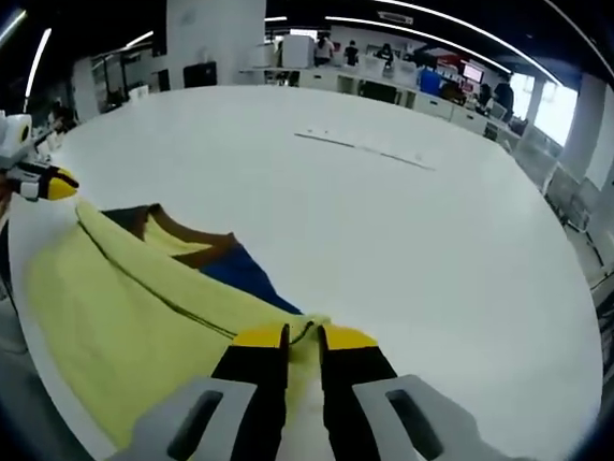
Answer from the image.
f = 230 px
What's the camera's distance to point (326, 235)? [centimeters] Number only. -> 23.4
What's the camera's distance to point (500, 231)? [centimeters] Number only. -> 25.7
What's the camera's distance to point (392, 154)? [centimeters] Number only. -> 40.1
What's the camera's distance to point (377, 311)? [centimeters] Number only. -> 17.4
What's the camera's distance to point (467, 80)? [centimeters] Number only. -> 300.5
